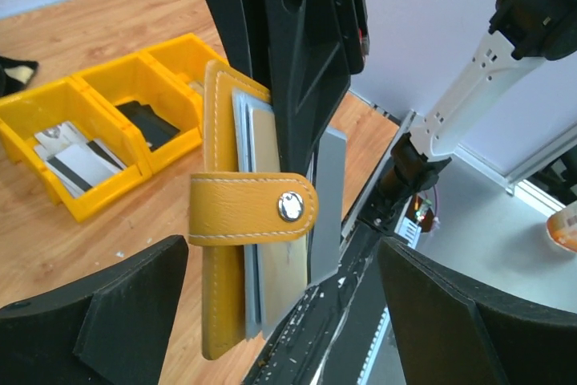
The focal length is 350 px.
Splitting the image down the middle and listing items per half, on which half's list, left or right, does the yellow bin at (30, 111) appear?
Left.
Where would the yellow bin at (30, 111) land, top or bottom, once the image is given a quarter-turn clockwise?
Top.
